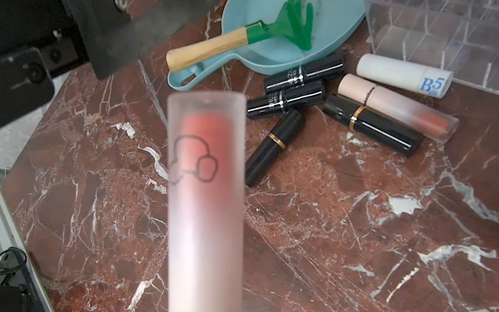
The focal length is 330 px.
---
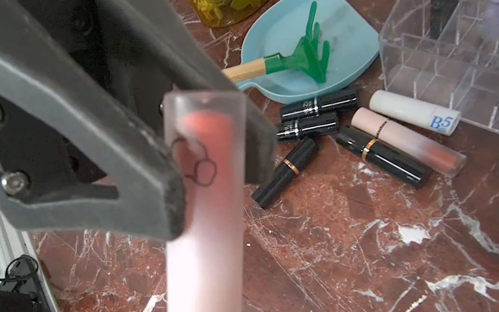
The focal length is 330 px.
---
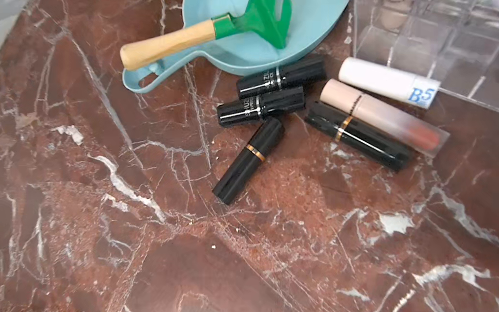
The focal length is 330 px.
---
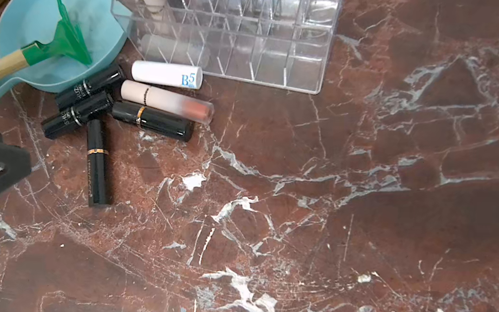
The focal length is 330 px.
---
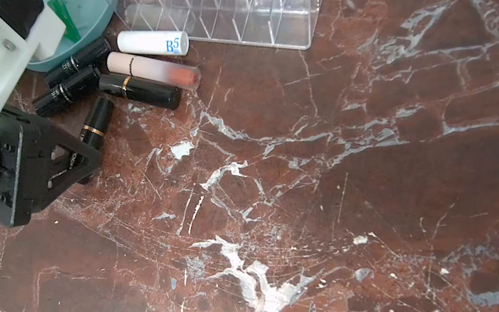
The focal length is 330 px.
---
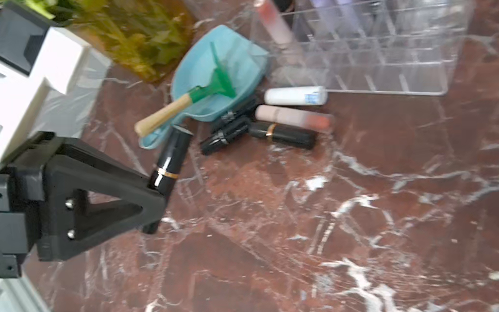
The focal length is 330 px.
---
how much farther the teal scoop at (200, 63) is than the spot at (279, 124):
13.5cm
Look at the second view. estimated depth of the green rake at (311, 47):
38.7cm
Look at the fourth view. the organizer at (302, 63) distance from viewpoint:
31.4cm
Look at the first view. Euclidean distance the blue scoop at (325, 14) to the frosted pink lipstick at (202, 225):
33.5cm
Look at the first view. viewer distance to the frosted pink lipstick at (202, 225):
7.1cm
